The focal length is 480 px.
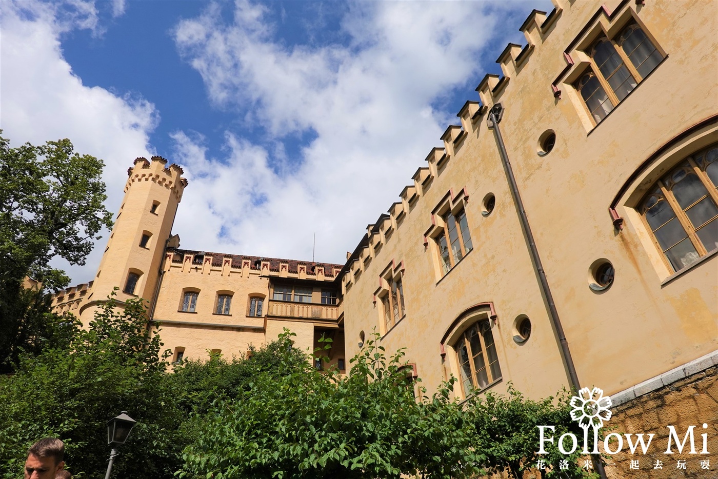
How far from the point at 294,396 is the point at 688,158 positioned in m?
7.37

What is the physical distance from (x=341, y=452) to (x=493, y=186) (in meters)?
8.41

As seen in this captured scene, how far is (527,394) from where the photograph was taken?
10.1 metres

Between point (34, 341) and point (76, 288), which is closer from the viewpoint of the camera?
point (34, 341)

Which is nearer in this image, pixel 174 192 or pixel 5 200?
pixel 5 200

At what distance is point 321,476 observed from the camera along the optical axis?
7.08m

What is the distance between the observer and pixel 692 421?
263 inches

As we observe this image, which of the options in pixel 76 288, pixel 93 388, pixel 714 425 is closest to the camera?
pixel 714 425

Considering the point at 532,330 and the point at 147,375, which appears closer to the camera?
the point at 532,330

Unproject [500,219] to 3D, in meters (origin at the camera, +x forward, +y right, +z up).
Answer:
(12.05, 3.56, 0.51)

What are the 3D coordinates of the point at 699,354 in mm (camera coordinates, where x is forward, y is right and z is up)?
(6852, 4860, -1642)

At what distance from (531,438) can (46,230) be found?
71.6 feet

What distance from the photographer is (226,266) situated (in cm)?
3203

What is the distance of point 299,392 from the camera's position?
7.49 meters

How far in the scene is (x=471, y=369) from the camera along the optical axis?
12.4 meters

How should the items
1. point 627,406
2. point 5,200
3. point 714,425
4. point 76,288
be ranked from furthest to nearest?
point 76,288
point 5,200
point 627,406
point 714,425

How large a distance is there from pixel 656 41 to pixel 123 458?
50.9ft

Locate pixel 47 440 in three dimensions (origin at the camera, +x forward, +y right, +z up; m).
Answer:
(4.14, -2.68, -1.73)

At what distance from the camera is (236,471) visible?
7125mm

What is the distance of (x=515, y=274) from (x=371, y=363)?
438cm

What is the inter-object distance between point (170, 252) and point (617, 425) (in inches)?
1145

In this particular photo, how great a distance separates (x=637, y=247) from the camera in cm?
820

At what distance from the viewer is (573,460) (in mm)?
7508
